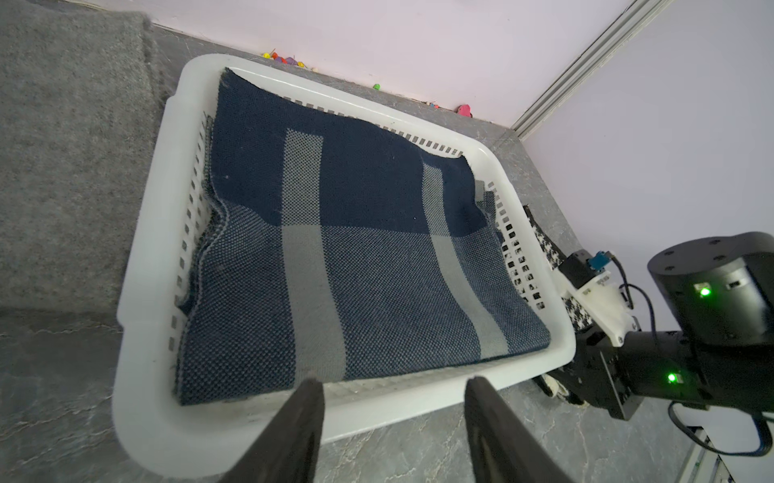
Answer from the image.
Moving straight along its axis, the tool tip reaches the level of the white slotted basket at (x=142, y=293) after 4.0 cm.
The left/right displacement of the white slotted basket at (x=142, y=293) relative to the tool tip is 11.6 cm left.
